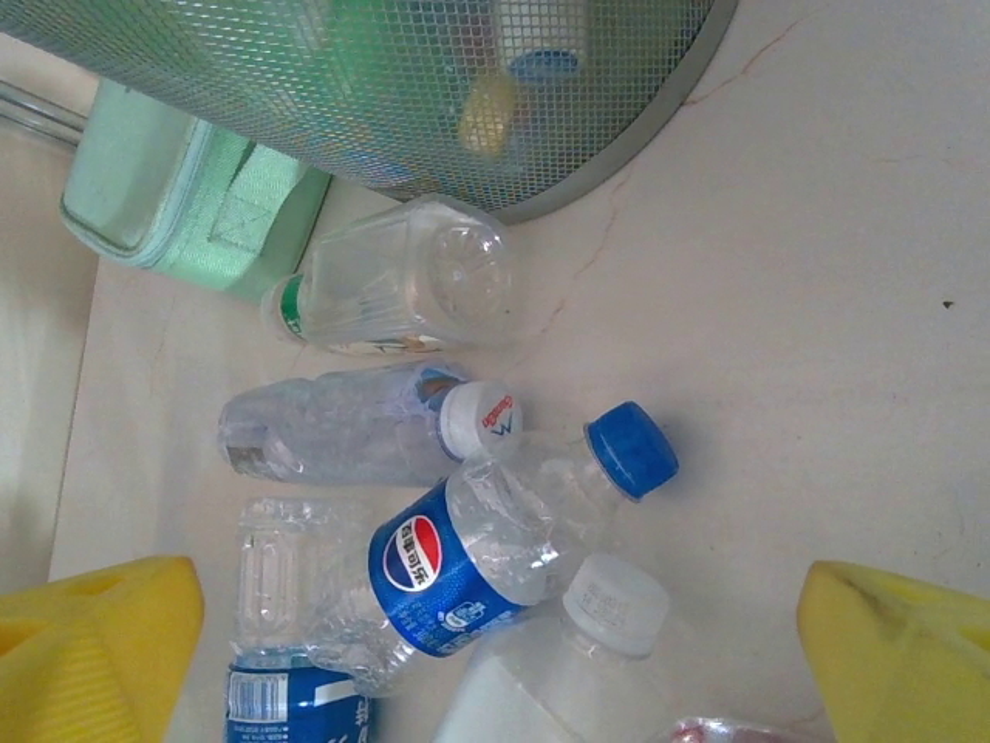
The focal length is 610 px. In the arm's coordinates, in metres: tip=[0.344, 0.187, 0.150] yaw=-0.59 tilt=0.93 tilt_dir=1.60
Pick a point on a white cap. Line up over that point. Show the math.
White cap: at (616, 604)
Where the gripper would land: (756, 556)
Gap right in the image ≈ -0.031 m
Gap up in the image ≈ -0.013 m
Image right, in the arm's axes = (cos(yaw), sin(yaw)) = (cos(-0.59), sin(-0.59)) = (0.831, -0.556)
Image up, in the arm's axes = (-sin(yaw), cos(yaw)) = (0.556, 0.831)
Move = gap right × image right + gap up × image up = -0.031 × (0.831, -0.556) + (-0.013) × (0.556, 0.831) = (-0.033, 0.006) m
New position = tip + move = (0.344, 0.187) + (-0.033, 0.006) = (0.311, 0.193) m
Length of the move = √((-0.033)² + 0.006²) = 0.034 m
Lined up to begin with (within 0.02 m)? 0.034 ≥ 0.02, so no
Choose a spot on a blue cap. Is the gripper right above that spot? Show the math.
Blue cap: at (630, 448)
Where the gripper would land: (756, 556)
Gap right in the image ≈ -0.028 m
Gap up in the image ≈ 0.034 m
Image right, in the arm's axes = (cos(yaw), sin(yaw)) = (cos(-0.59), sin(-0.59)) = (0.831, -0.556)
Image up, in the arm's axes = (-sin(yaw), cos(yaw)) = (0.556, 0.831)
Move = gap right × image right + gap up × image up = -0.028 × (0.831, -0.556) + 0.034 × (0.556, 0.831) = (-0.004, 0.044) m
New position = tip + move = (0.344, 0.187) + (-0.004, 0.044) = (0.340, 0.231) m
Length of the move = √((-0.004)² + 0.044²) = 0.044 m
Lined up (within 0.02 m)? 0.044 ≥ 0.02, so no
